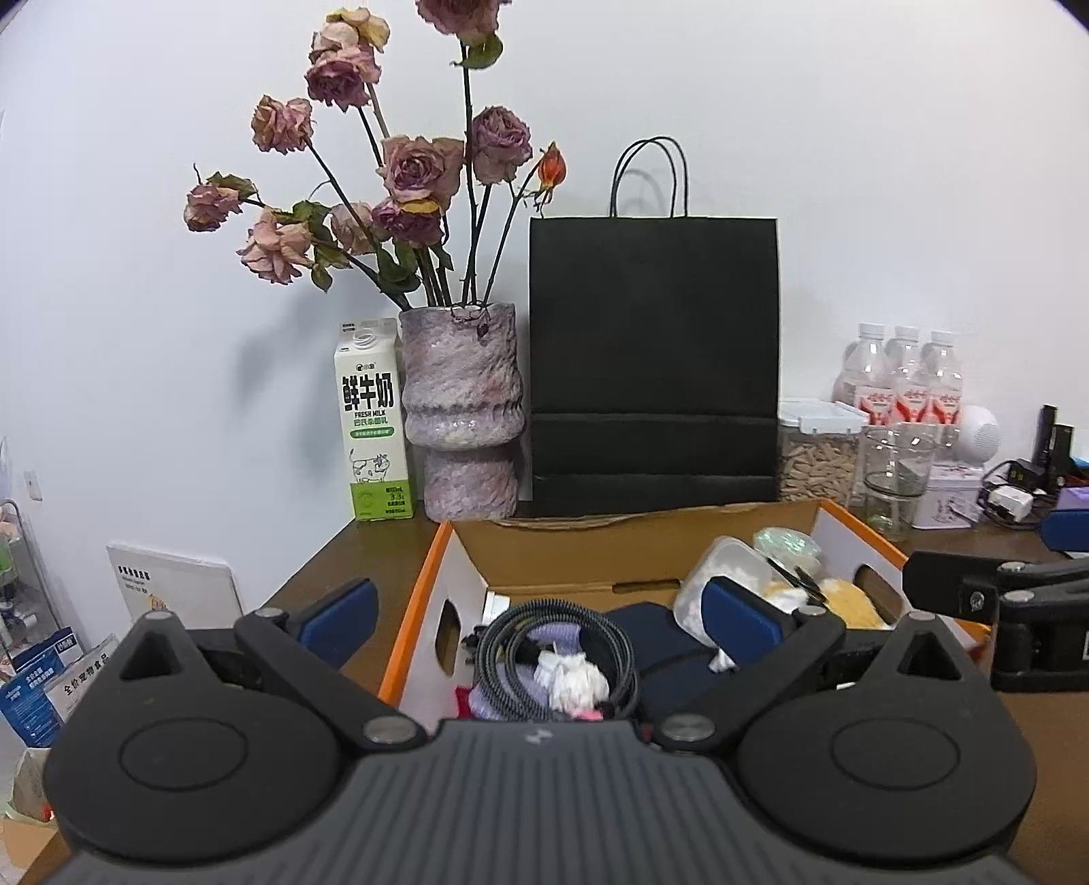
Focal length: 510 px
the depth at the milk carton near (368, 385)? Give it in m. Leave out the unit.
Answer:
0.545
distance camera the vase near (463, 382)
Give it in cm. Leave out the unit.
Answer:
50.1
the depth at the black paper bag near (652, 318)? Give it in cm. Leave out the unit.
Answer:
47.9
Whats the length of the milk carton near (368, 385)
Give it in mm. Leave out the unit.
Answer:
234
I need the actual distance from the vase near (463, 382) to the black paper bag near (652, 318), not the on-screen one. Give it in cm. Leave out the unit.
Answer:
19.8
